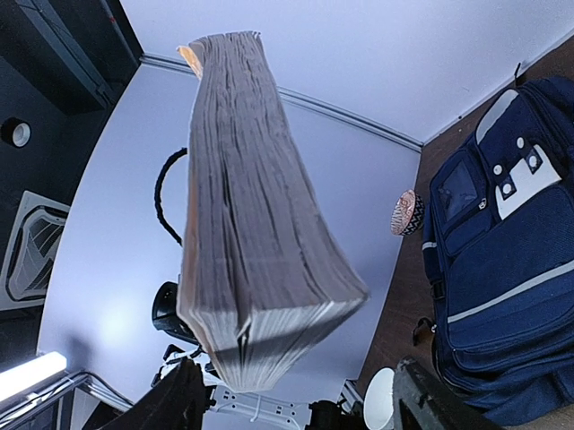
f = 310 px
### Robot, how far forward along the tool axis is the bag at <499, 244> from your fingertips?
Roughly 22.3 centimetres.

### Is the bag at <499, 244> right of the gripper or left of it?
Right.

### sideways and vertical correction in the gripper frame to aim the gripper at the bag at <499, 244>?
26.5 centimetres right / 8.1 centimetres down.

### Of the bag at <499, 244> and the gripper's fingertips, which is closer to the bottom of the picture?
The gripper's fingertips.

